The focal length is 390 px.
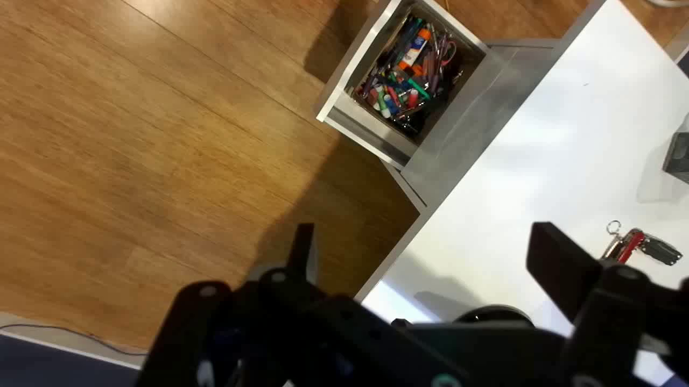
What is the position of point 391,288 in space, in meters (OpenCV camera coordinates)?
(0.077, 0.160, 0.682)

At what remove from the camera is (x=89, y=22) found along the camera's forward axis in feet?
3.615

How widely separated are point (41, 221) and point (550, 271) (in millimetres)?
1576

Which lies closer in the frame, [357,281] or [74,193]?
[74,193]

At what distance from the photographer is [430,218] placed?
642mm

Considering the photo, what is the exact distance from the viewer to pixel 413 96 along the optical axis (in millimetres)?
895

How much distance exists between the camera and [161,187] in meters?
1.304

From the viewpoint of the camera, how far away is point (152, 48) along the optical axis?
114.7 cm

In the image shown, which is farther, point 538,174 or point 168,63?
point 168,63

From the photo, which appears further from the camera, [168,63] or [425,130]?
[168,63]

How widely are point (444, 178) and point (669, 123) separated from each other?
0.361 meters

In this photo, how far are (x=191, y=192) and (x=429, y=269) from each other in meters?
0.938

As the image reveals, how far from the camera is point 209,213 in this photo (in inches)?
53.71

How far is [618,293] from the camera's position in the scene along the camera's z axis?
0.105 m

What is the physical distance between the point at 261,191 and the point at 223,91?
1.143ft

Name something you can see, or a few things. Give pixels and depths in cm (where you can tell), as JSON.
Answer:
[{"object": "cup", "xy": [677, 156]}, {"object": "table", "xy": [517, 177], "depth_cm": 63.4}]

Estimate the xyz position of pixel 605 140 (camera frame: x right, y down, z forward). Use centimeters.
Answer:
(41.2, -8.9, 63.1)

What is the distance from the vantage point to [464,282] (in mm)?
698
